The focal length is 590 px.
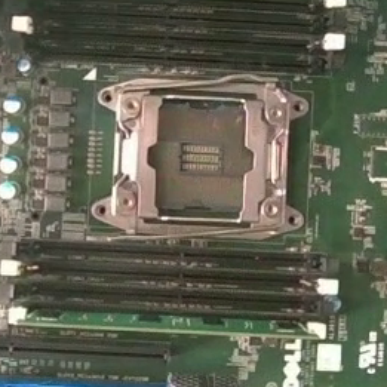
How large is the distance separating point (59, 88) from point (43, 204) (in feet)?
0.188

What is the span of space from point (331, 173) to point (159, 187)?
8.6cm

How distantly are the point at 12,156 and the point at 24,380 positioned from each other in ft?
0.358

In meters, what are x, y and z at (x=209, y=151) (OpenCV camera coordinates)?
(0.008, -0.020, 0.286)

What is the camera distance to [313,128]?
0.954 feet

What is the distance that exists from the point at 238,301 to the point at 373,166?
95 millimetres

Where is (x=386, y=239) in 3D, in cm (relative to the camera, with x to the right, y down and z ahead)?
(9.6, 2.3, 29.3)

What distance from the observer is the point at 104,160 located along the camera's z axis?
287mm

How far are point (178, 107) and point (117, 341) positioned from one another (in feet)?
0.389

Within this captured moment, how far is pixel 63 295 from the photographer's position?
0.934 feet

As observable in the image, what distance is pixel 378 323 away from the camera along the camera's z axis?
0.960ft

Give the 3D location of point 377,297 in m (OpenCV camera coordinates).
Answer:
(0.091, 0.051, 0.292)

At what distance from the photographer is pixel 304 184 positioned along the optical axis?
291mm

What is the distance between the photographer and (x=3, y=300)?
0.286 metres

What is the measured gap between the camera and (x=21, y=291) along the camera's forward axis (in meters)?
0.273

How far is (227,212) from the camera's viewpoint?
0.940 feet

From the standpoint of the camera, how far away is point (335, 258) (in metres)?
0.288

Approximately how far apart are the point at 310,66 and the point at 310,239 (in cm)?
8.5
